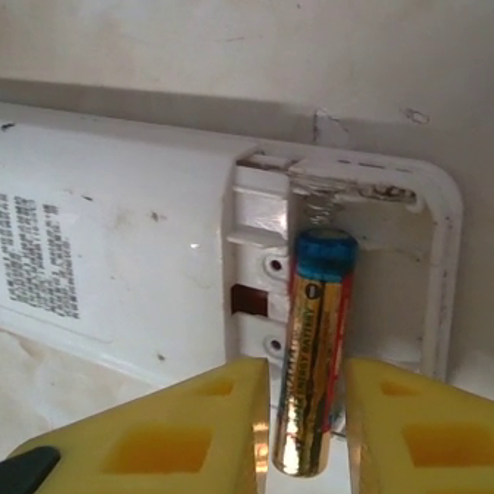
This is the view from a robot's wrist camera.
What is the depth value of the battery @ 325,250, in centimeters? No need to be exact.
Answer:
The battery @ 325,250 sits about 9 cm away.
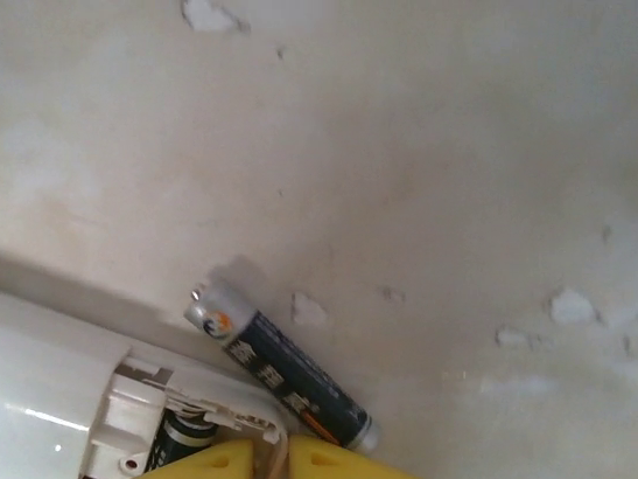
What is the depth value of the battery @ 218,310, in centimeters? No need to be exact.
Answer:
The battery @ 218,310 sits about 8 cm away.
